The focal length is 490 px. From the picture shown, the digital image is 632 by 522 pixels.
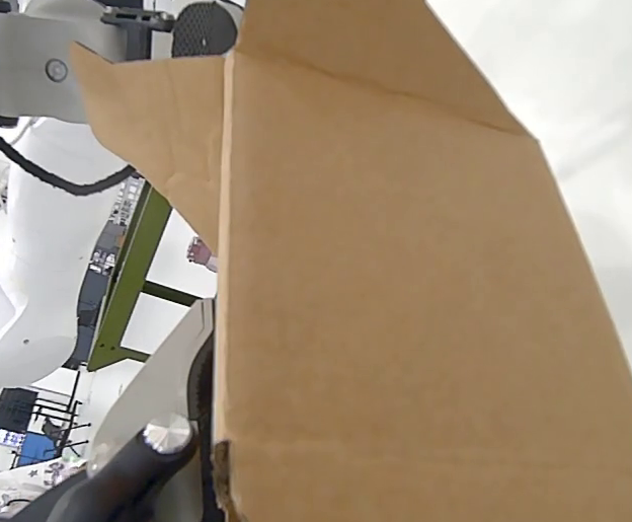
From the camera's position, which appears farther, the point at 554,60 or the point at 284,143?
the point at 554,60

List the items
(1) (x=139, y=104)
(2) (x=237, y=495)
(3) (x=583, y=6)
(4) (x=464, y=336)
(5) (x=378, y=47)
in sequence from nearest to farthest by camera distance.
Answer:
(2) (x=237, y=495)
(4) (x=464, y=336)
(5) (x=378, y=47)
(1) (x=139, y=104)
(3) (x=583, y=6)

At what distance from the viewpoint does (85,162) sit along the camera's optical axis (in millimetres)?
272

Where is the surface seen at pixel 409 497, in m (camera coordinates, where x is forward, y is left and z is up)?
(0.064, -0.012, -0.031)

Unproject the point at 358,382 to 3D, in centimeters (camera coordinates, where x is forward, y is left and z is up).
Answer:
(7.0, -0.6, -1.7)

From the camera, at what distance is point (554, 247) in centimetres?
9.1

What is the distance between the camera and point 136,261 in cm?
96.3

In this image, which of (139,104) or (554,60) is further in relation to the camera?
(554,60)

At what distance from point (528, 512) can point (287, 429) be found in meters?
0.04

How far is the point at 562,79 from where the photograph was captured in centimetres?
33.7

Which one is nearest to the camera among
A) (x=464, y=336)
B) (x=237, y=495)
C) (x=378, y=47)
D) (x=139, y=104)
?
(x=237, y=495)

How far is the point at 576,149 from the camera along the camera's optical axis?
0.31 metres

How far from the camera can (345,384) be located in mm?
69

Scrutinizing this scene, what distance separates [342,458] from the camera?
0.210 feet

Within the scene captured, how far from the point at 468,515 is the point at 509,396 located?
0.063 ft

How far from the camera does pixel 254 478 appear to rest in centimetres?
5.9

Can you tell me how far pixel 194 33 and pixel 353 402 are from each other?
140 millimetres

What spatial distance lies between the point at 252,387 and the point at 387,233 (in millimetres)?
36

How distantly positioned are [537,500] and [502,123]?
2.78 inches

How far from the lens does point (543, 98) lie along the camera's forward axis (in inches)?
13.64

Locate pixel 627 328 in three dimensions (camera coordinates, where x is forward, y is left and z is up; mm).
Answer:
(252, -153, -33)

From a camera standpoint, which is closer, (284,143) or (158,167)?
(284,143)

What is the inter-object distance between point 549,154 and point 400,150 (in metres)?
0.27
